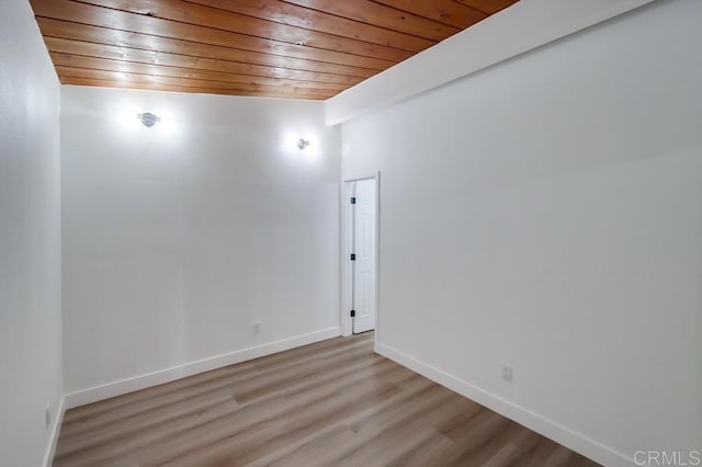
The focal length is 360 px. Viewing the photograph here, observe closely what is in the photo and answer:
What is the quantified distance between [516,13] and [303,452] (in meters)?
3.19

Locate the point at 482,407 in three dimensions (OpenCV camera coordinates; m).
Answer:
(1.03, 1.36, 2.82)

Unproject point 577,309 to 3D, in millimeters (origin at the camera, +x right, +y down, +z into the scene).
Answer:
(1435, 483, 2279)

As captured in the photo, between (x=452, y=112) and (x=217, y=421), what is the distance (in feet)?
10.1

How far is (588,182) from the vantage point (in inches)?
86.7

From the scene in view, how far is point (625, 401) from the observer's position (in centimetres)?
207

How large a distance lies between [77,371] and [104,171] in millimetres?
1655

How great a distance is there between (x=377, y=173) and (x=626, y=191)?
223 centimetres

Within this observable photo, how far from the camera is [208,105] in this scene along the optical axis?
348 cm

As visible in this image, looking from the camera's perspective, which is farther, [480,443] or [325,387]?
[325,387]

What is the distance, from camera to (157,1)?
1990 mm

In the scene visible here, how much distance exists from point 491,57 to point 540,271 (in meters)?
1.54

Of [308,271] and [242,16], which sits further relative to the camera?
[308,271]

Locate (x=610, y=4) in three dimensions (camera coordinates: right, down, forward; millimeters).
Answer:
(1420, -1252, 1970)

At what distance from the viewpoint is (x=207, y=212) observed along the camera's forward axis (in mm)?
3494

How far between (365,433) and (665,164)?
2439 mm

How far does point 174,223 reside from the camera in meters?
3.34

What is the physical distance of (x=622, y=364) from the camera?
6.84 ft

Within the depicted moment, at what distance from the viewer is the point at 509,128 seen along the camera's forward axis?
8.61 feet

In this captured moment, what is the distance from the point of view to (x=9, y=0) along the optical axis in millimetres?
1493

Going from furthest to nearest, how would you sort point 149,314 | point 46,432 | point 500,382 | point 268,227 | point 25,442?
1. point 268,227
2. point 149,314
3. point 500,382
4. point 46,432
5. point 25,442

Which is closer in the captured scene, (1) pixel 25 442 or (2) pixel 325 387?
(1) pixel 25 442

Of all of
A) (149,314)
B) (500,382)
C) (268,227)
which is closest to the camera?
(500,382)
